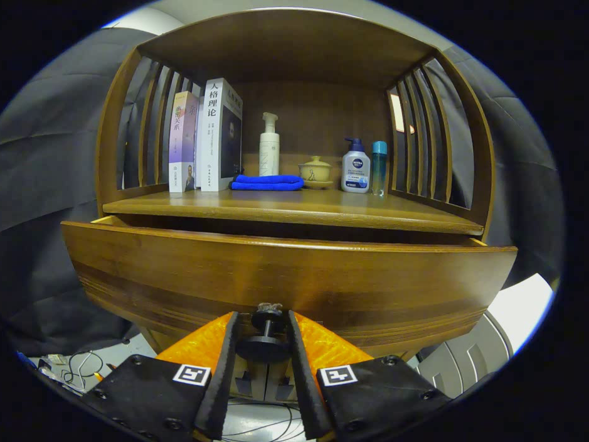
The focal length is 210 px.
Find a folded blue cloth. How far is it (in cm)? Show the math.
Position in the image: (267, 183)
Edge pixels: (231, 182), (303, 183)
Size in the image = sqrt((303 - 231)^2 + (183 - 182)^2) = 72 px
Real size: about 13.4 cm
Depth = focal length * real size / size in the image = 210 * 13.4 / 72 = 39.1 cm
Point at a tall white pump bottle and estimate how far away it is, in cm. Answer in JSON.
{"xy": [269, 147], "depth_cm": 39.9}
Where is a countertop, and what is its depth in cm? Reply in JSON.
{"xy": [294, 210], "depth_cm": 19.4}
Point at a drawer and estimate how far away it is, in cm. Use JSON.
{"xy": [288, 276], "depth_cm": 12.5}
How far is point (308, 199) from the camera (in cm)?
27.3
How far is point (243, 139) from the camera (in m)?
0.493
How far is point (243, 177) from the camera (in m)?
0.375
